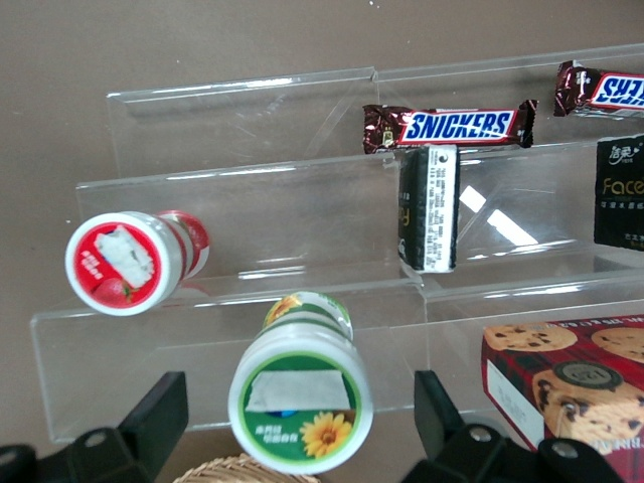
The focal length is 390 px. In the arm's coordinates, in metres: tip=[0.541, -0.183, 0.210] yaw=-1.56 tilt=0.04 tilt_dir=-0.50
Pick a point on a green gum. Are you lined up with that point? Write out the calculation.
Green gum: at (300, 393)
Spot straight below the gripper: (302, 375)
Offset right in the image ≈ 0.000 m
Offset up in the image ≈ -0.002 m
Image right, in the arm's axes = (cos(yaw), sin(yaw)) = (cos(-1.56), sin(-1.56)) = (0.011, -1.000)
Image up, in the arm's axes = (-sin(yaw), cos(yaw)) = (1.000, 0.011)
Move = offset right × image right + offset up × image up = 0.000 × (0.011, -1.000) + (-0.002) × (1.000, 0.011) = (-0.002, 0.000) m
New position = tip + move = (0.541, -0.183) + (-0.002, 0.000) = (0.539, -0.183) m
Length of the move = √((-0.002)² + 0.000²) = 0.002 m
Lined up (within 0.02 m)? 0.002 < 0.02, so yes
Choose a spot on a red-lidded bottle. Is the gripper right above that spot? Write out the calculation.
Red-lidded bottle: at (125, 259)
Spot straight below the gripper: (302, 375)
Offset right in the image ≈ -0.093 m
Offset up in the image ≈ 0.042 m
Image right, in the arm's axes = (cos(yaw), sin(yaw)) = (cos(-1.56), sin(-1.56)) = (0.011, -1.000)
Image up, in the arm's axes = (-sin(yaw), cos(yaw)) = (1.000, 0.011)
Move = offset right × image right + offset up × image up = -0.093 × (0.011, -1.000) + 0.042 × (1.000, 0.011) = (0.041, 0.093) m
New position = tip + move = (0.541, -0.183) + (0.041, 0.093) = (0.582, -0.090) m
Length of the move = √(0.041² + 0.093²) = 0.102 m
Lined up (within 0.02 m)? 0.102 ≥ 0.02, so no
